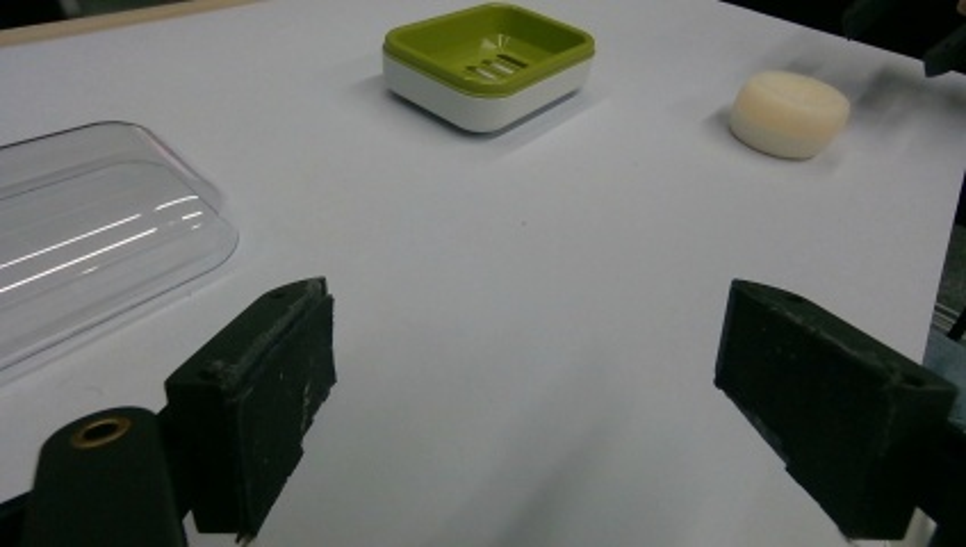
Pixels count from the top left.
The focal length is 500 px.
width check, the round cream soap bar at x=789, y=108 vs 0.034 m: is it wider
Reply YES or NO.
YES
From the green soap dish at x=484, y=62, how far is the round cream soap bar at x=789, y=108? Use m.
The distance is about 0.202 m.
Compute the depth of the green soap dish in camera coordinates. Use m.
Looks like 0.353 m.
